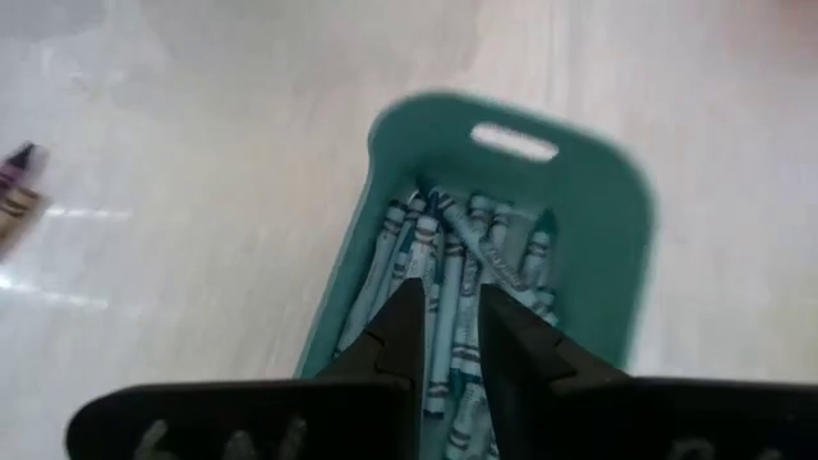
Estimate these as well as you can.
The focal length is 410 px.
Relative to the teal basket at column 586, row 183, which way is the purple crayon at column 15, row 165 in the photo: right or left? left
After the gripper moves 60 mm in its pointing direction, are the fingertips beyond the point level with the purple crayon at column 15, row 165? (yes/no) No
